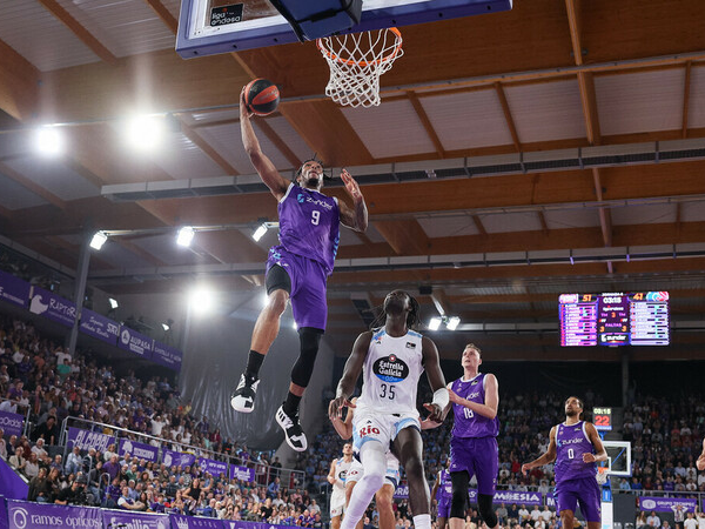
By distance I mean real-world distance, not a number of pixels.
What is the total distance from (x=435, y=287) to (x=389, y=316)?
69.4ft

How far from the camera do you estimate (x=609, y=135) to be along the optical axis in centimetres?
1775

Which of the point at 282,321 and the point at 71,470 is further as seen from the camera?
the point at 282,321

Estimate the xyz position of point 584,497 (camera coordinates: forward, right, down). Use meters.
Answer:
(9.63, 2.87, 2.88)

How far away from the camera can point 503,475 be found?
31390mm

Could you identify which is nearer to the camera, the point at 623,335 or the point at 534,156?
the point at 534,156

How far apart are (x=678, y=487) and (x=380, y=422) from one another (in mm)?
26400

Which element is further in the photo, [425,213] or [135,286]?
[135,286]

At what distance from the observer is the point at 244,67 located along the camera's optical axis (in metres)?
14.8

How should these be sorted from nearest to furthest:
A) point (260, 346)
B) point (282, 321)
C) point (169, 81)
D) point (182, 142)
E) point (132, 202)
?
point (260, 346), point (169, 81), point (182, 142), point (132, 202), point (282, 321)

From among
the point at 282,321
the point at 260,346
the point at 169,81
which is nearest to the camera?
the point at 260,346

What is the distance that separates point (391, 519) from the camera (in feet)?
24.7

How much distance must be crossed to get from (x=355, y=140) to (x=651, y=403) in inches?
913

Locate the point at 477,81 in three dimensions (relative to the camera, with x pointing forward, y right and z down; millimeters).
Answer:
(14242, 2286, -3337)

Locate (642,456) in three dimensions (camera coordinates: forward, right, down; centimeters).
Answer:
(3206, 1194, 792)

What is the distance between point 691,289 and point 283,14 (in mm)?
26483

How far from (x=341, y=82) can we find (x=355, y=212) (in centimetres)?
447

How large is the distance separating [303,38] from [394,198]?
14929 mm

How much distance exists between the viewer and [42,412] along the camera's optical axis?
21246 mm

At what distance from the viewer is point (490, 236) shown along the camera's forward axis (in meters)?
24.3

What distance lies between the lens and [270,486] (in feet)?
92.1

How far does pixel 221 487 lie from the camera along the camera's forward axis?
74.9ft

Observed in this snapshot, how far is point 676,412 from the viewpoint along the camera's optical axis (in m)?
34.5
